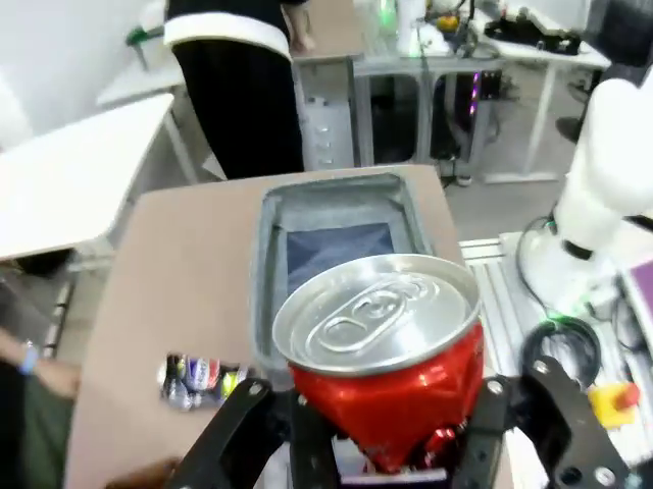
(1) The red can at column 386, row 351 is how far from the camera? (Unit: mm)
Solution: About 85 millimetres from the camera.
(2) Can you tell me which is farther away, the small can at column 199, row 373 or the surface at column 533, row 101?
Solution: The surface at column 533, row 101, by depth.
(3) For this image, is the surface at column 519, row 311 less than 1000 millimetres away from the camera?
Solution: yes
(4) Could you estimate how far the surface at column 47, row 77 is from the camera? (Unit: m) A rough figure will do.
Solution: 1.25 metres or so.
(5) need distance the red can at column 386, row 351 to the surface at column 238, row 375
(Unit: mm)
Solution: It comes to 358 millimetres.
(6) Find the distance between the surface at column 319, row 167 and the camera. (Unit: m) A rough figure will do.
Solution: That's 1.85 metres.
